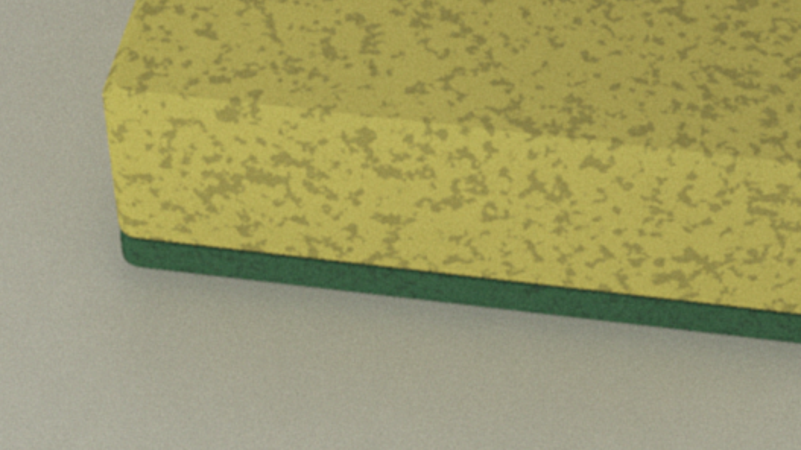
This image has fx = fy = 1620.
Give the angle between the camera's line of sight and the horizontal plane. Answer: 47 degrees
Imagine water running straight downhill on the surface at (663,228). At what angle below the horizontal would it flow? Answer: 90 degrees
